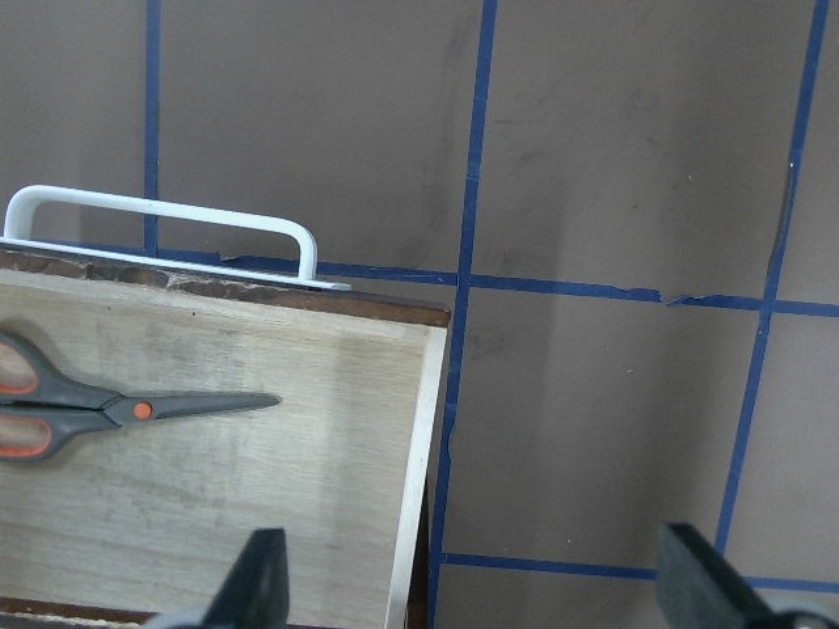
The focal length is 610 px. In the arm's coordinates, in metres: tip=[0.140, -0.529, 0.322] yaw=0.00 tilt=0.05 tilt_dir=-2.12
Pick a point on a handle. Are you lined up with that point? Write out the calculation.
Handle: pixel (28, 197)
Spot straight below the gripper: (448, 334)
Error right in the image: about -0.222 m
Error up in the image: about 0.103 m
Image right, in the arm's axes = (cos(yaw), sin(yaw)) = (cos(0.00), sin(0.00)) = (1.000, 0.000)
Image up, in the arm's axes = (-sin(yaw), cos(yaw)) = (0.000, 1.000)
Move = error right * image right + error up * image up = -0.222 * (1.000, 0.000) + 0.103 * (0.000, 1.000) = (-0.222, 0.103) m
Target = tip + move = (0.140, -0.529) + (-0.222, 0.103) = (-0.082, -0.426) m
Distance to move = sqrt((-0.222)^2 + 0.103^2) = 0.245 m
Lined up (within 0.02 m)? 0.245 >= 0.02, so no
